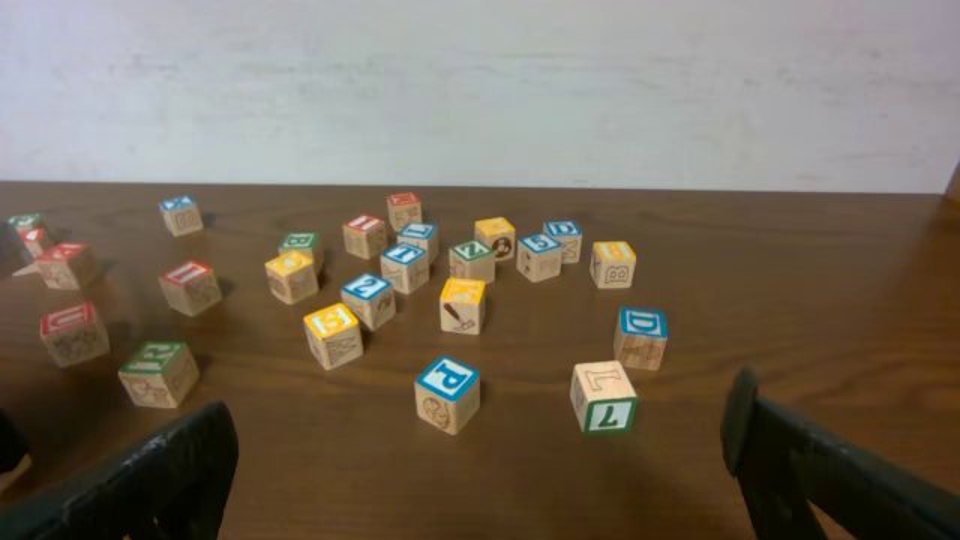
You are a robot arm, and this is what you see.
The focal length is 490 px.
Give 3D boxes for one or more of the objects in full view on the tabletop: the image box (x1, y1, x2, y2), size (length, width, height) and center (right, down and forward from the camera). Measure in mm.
wooden alphabet block: [570, 360, 638, 435]; [30, 29, 32]; [73, 79, 297] mm
wooden alphabet block: [414, 356, 480, 435]; [31, 29, 31]; [-18, 78, 298] mm

